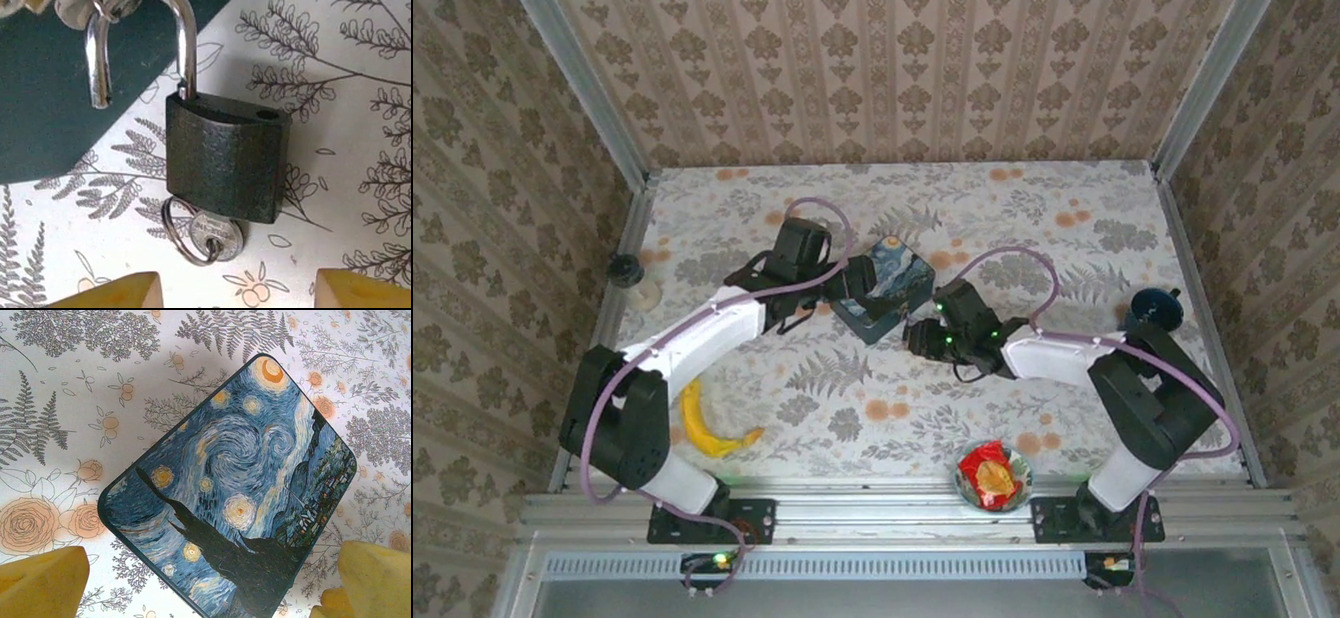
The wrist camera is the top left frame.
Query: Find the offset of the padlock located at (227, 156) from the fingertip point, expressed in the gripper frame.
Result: Left by 0.2cm, up by 1.7cm, forward by 2.6cm.
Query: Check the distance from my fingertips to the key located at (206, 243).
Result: 4.1cm.
